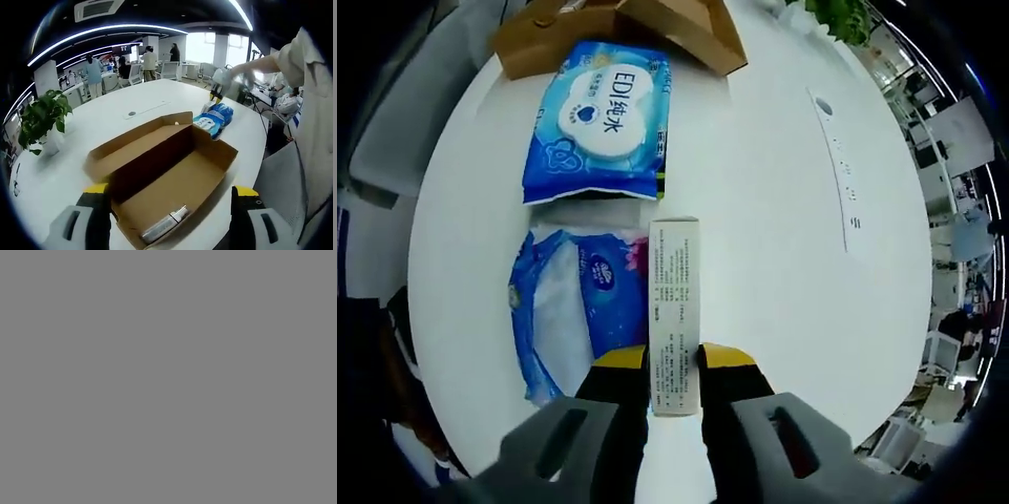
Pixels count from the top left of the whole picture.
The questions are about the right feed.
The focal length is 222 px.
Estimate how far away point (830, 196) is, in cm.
22.7
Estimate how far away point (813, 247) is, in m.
0.211
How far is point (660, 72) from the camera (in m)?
0.163
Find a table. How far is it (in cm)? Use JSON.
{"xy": [778, 231], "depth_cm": 20.4}
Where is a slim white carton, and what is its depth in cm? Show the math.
Pixel: (675, 315)
Edge pixels: (649, 317), (699, 317)
Size in pixels = 699 − 649 = 50 px
Actual size ≈ 2.8 cm
Distance from the camera = focal length × actual size ÷ size in pixels = 222 × 2.8 ÷ 50 = 12.4 cm
